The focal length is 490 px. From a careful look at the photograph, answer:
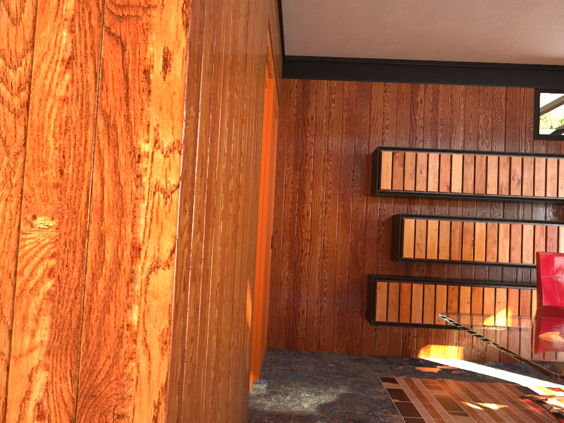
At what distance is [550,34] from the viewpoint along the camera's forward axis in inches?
144

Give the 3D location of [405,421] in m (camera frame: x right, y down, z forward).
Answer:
(0.67, 1.14, 2.66)

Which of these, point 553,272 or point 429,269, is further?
point 429,269

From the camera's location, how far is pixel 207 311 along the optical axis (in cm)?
115

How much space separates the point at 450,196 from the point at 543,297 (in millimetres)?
1223

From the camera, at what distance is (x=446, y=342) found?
417 centimetres

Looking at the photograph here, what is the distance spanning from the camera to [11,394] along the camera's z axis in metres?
0.82

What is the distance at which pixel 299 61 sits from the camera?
4.34 meters

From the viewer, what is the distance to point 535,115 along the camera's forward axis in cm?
426

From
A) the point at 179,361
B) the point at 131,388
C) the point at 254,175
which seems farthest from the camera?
the point at 254,175

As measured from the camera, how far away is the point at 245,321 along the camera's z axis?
6.88 ft

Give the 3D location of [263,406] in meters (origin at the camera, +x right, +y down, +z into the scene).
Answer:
(-0.11, 1.11, 2.79)

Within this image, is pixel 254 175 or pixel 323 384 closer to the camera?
pixel 254 175

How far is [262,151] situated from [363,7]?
1.23 m

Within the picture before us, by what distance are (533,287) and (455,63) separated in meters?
2.00

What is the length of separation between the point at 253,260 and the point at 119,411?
4.93 ft

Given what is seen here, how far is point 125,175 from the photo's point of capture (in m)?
0.83

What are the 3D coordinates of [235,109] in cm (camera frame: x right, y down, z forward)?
(-14, -31, 146)

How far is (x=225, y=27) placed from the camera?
1.22 meters

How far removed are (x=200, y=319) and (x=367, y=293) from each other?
10.7 feet

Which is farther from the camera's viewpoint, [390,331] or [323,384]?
[390,331]

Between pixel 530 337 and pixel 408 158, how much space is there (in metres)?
2.30

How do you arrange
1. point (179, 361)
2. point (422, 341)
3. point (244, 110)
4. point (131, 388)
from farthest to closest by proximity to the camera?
point (422, 341) → point (244, 110) → point (179, 361) → point (131, 388)
